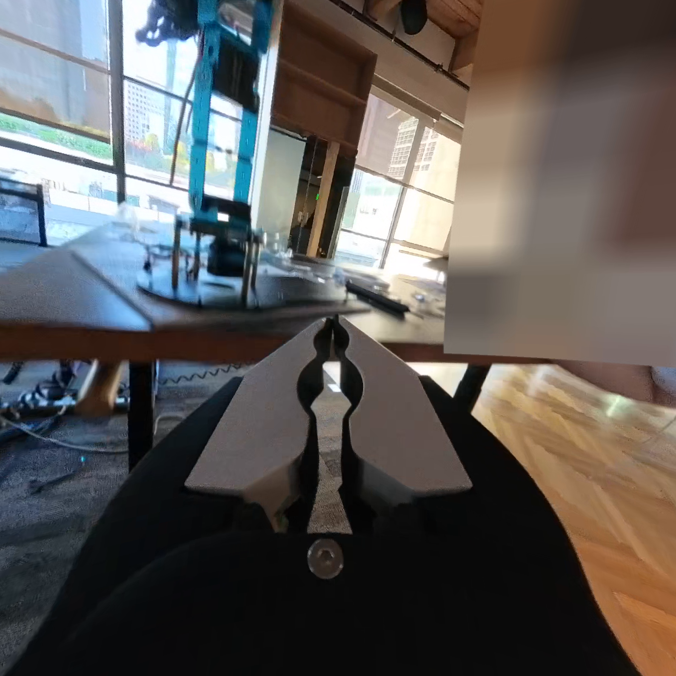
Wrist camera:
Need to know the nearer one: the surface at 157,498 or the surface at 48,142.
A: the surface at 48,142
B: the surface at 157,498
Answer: B
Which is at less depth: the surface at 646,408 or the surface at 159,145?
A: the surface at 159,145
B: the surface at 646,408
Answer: A
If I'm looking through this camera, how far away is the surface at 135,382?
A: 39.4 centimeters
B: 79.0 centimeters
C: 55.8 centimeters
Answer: C
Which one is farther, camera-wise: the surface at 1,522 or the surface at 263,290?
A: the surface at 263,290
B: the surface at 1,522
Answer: B
